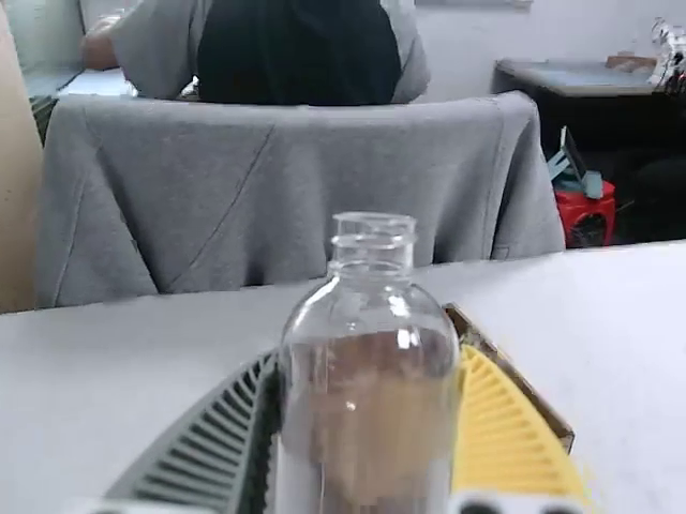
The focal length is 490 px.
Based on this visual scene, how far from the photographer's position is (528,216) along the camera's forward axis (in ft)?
1.749

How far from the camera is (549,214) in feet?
1.756

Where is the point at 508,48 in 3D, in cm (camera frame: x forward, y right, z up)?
(237.9, 84.1, 101.0)

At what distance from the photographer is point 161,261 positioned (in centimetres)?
47.6

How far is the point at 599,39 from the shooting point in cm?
242.3

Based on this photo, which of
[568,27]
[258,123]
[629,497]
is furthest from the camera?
[568,27]

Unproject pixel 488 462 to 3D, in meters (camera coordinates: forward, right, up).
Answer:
(0.084, 0.026, -0.036)

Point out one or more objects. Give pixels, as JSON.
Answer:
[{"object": "uncapped bottle", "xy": [367, 397]}]

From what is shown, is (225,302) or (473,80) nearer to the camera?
(225,302)

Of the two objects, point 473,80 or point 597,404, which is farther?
point 473,80

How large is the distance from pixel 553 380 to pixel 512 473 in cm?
33.9

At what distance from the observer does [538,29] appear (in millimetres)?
2355

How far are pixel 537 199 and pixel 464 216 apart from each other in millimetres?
80

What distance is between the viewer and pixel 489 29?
2321 mm

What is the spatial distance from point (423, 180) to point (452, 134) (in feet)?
0.173

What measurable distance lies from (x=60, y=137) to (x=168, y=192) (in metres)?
0.095

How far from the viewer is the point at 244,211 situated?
1.541 ft

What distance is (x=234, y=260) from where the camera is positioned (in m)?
0.488
